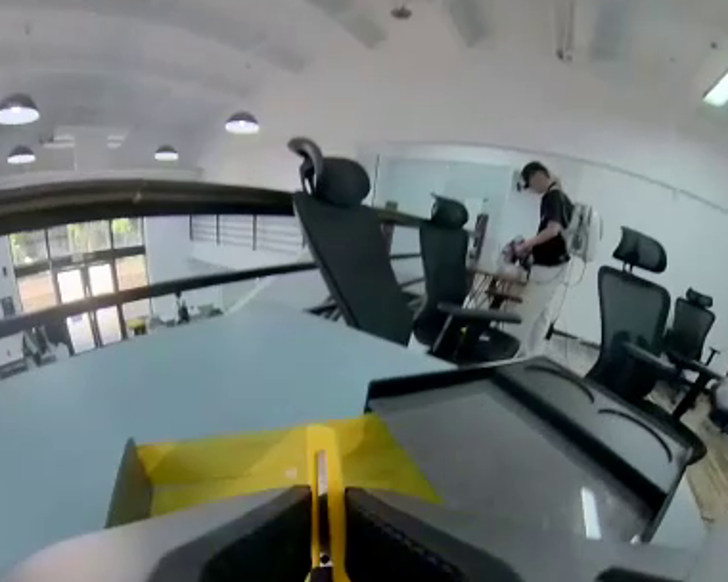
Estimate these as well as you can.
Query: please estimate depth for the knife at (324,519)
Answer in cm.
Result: Approx. 8.0 cm
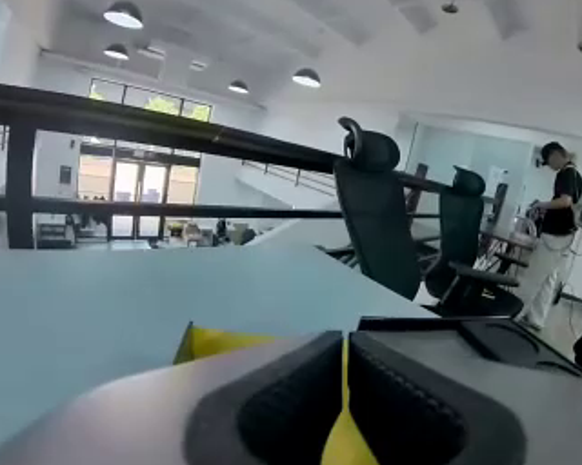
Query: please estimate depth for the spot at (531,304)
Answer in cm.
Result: Approx. 196.4 cm
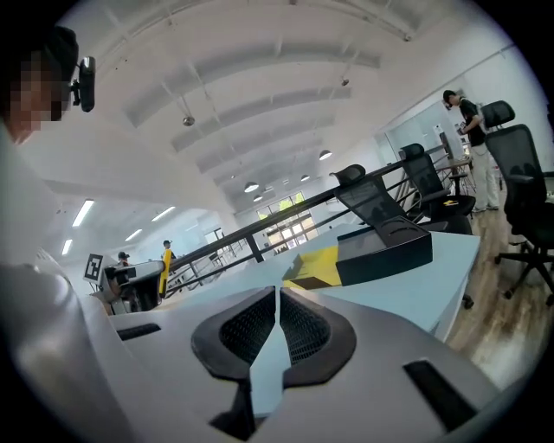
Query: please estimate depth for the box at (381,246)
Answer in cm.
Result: Approx. 28.0 cm
